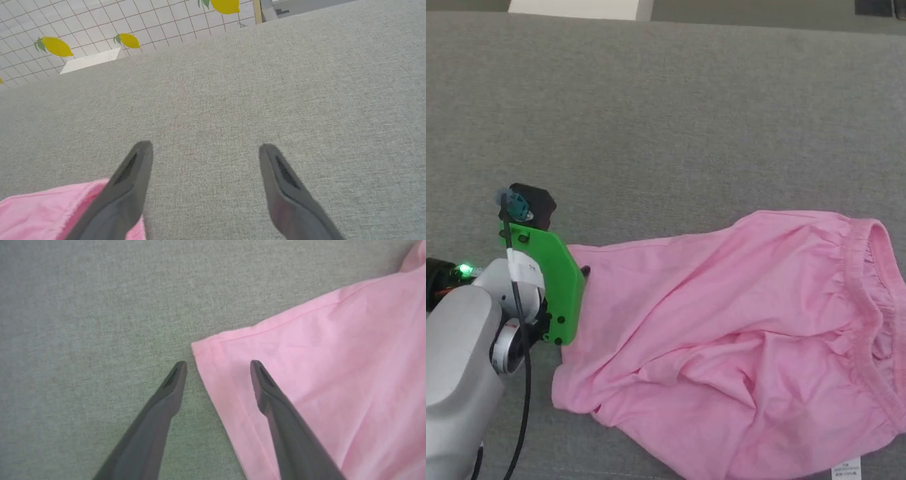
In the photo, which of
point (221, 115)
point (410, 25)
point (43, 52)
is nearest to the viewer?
point (221, 115)

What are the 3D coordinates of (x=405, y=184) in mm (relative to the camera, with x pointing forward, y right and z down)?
(167, 116, 39)

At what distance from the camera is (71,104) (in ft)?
1.047

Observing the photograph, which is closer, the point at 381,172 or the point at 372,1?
the point at 381,172

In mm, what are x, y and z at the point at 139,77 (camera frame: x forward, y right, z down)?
(328, -90, -52)

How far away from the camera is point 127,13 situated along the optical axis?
31.92 inches

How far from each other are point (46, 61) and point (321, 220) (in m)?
1.080

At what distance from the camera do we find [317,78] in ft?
0.806

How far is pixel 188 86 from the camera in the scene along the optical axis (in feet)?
0.934

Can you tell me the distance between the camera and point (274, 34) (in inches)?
12.64

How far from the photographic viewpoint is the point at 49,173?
0.794ft

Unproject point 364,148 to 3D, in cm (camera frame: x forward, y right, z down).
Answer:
(18.8, 10.3, 2.0)

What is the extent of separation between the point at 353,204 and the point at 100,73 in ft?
1.089

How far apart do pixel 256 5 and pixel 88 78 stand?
1.939 feet

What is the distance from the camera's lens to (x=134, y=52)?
909 mm

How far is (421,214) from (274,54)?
18.8 centimetres

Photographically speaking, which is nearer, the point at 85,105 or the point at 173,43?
the point at 85,105

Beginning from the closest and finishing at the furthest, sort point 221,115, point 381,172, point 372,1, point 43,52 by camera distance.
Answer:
point 381,172, point 221,115, point 372,1, point 43,52

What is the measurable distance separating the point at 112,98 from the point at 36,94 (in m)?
0.150

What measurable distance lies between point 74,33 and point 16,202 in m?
0.786

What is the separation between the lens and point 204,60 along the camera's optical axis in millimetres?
317

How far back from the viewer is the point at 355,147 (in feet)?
0.625

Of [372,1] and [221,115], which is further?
[372,1]
